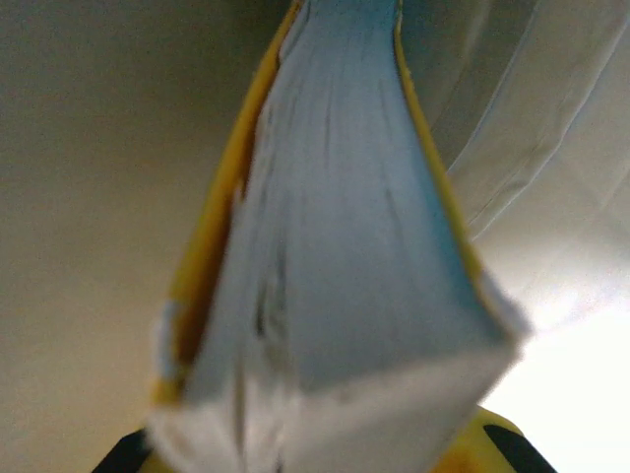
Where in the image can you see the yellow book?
(335, 247)

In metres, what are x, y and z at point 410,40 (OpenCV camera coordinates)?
(0.034, -0.072, 0.139)

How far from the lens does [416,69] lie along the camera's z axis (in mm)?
142

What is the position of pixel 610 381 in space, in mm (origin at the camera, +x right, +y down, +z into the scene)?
(120, 58, 156)

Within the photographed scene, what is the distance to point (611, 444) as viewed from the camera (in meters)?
0.155

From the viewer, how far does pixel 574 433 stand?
168 millimetres

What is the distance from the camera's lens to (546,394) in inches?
6.98

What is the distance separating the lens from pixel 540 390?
7.07 inches

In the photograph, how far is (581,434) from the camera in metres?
0.165

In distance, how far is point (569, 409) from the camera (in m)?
0.169

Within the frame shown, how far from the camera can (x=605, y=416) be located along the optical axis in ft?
0.516
